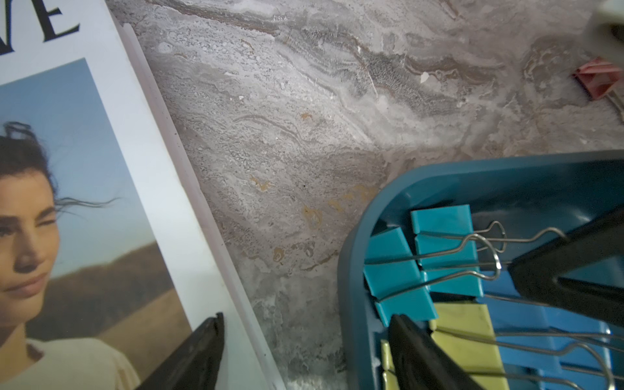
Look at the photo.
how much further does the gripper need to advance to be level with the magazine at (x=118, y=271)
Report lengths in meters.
0.007
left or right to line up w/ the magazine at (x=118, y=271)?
left
